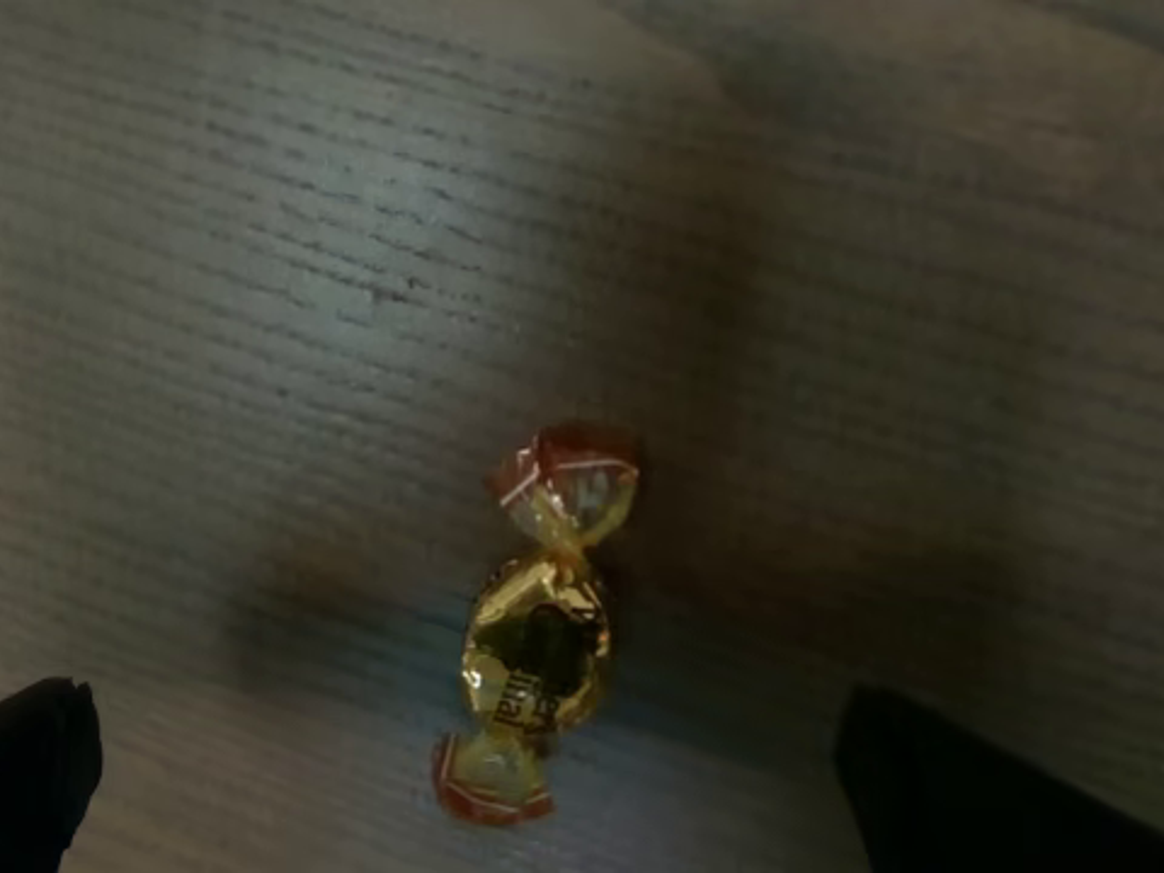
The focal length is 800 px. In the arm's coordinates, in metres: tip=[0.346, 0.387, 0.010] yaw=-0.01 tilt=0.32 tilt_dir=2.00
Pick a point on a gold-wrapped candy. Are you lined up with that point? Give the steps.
Gold-wrapped candy: at (539, 636)
Where the gripper would land: (486, 660)
Error right in the picture: about 0.007 m
Error up in the picture: about 0.004 m
Picture right, in the arm's axes = (cos(yaw), sin(yaw)) = (cos(-0.01), sin(-0.01)) = (1.000, -0.010)
Picture up, in the arm's axes = (-sin(yaw), cos(yaw)) = (0.010, 1.000)
Move = error right * picture right + error up * picture up = 0.007 * (1.000, -0.010) + 0.004 * (0.010, 1.000) = (0.007, 0.004) m
Goal = tip + move = (0.346, 0.387) + (0.007, 0.004) = (0.353, 0.391) m
Distance to move = sqrt(0.007^2 + 0.004^2) = 0.008 m
Lined up (within 0.02 m)? 0.008 < 0.02, so yes
